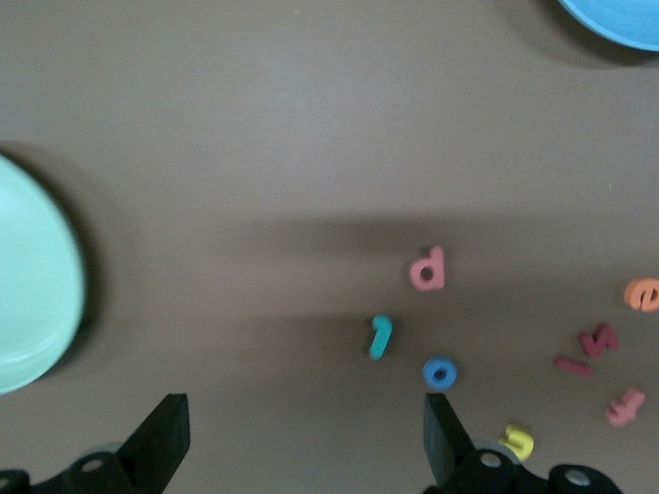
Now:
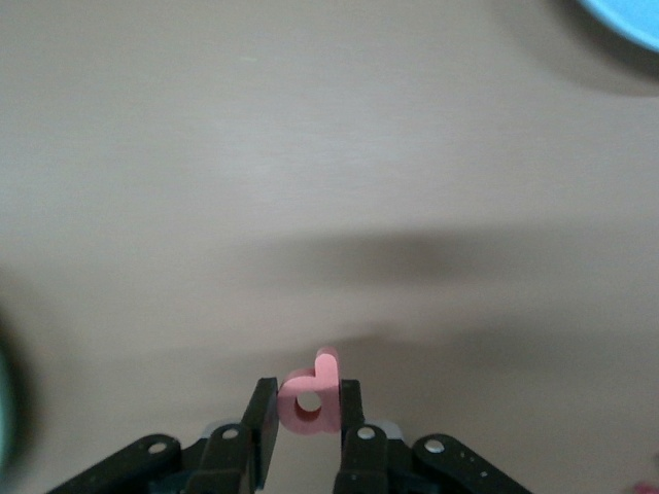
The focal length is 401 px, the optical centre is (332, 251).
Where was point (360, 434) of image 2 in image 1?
on the gripper
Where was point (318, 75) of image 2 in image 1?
[351, 31]
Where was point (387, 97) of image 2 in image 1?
[404, 54]
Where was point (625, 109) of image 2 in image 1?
[579, 79]
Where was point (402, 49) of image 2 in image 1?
[418, 17]
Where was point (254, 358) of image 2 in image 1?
[283, 256]
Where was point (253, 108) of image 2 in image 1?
[298, 53]
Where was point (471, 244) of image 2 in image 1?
[457, 175]
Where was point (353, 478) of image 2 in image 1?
on the gripper
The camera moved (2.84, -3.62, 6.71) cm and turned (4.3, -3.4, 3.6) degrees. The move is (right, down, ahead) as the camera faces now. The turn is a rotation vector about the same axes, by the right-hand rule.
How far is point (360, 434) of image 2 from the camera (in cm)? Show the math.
Same point in image 1: it moves with the camera, so can't triangulate
Depth: about 11.6 cm
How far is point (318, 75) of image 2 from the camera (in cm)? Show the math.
Same point in image 1: (351, 31)
Lens distortion: small
With the camera's turn undone = (351, 31) rotated by (-4.3, 3.4, -3.6) degrees = (361, 67)
Shift in x = 361 - 318 = 43 px
Pixels from centre = 361 - 332 = 29 px
Depth = (focal length * move right - pixels from centre * move ahead) / shift = (401 * 2.84 - 29 * 6.71) / 43 = (1138.84 - 194.59) / 43 = 944.25 / 43 = 22.0 cm
